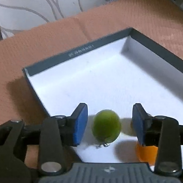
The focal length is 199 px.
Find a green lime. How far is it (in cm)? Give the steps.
Location: (106, 126)
Endpoints: (93, 136), (119, 117)
Size in the image = √((119 − 93)² + (136 − 117)²) = 32 px
True size ≈ 3.0 cm
Distance from the camera = focal length × true size / size in the image = 199 × 3.0 / 32 = 18.7 cm
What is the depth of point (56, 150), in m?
0.07
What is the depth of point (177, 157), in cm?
6.5
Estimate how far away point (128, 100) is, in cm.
24.1
